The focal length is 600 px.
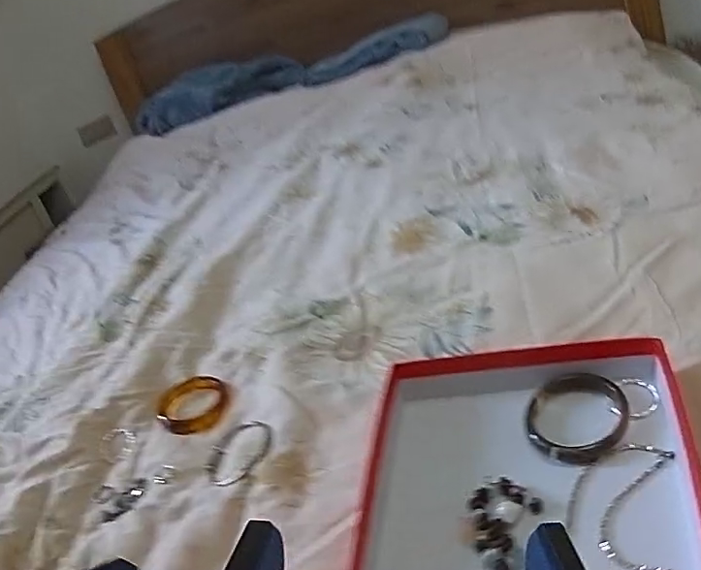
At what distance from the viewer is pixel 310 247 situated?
79.8cm

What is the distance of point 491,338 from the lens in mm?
496

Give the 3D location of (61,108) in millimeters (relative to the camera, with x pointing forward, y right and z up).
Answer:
(2149, -1163, 748)

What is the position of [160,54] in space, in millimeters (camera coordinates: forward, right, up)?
(1962, -682, 839)

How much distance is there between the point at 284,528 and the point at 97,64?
84.18 inches

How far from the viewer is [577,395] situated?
41.4 cm

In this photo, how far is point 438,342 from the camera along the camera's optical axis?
51.8cm

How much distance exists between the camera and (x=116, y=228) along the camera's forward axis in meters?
1.293

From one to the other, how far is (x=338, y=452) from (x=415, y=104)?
38.83 inches

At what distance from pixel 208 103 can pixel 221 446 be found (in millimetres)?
1312

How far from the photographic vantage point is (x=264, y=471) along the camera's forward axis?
1.522ft

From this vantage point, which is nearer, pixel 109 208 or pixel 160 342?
pixel 160 342

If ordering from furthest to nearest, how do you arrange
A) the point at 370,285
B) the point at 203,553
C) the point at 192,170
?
the point at 192,170, the point at 370,285, the point at 203,553

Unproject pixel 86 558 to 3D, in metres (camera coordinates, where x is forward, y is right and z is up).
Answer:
(0.445, -0.236, -0.227)

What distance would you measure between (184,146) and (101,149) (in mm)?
850

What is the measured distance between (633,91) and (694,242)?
0.652m

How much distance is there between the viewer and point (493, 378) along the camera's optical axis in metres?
0.440

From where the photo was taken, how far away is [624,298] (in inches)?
18.81

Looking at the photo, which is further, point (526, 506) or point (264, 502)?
point (264, 502)

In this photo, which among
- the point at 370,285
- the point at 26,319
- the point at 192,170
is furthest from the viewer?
the point at 192,170

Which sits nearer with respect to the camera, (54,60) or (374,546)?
(374,546)

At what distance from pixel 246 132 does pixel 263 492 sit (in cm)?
124.3

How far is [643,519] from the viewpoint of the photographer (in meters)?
0.314
